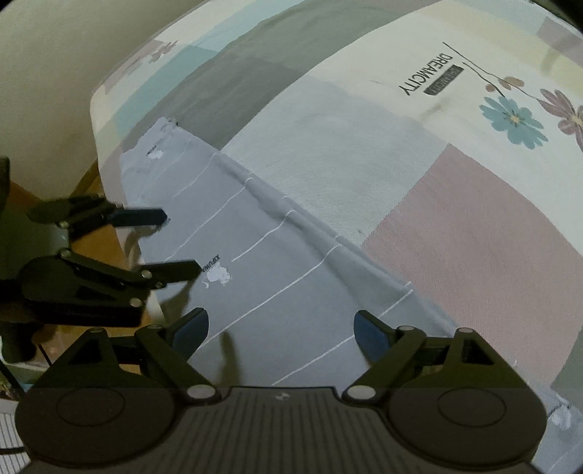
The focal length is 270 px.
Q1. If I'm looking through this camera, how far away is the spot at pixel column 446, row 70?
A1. 199mm.

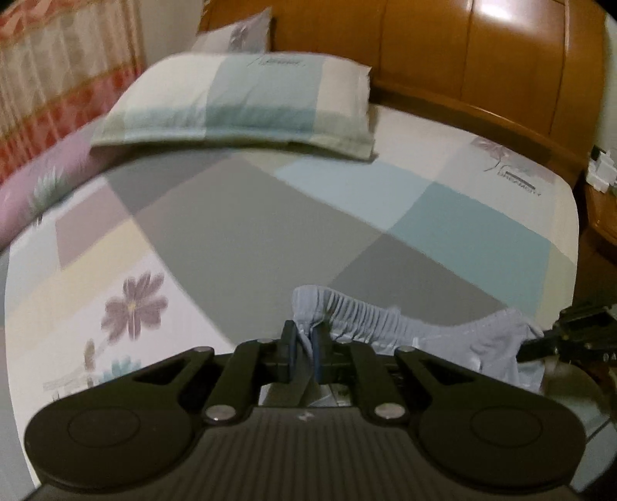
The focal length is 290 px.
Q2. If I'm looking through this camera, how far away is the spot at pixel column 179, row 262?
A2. 366mm.

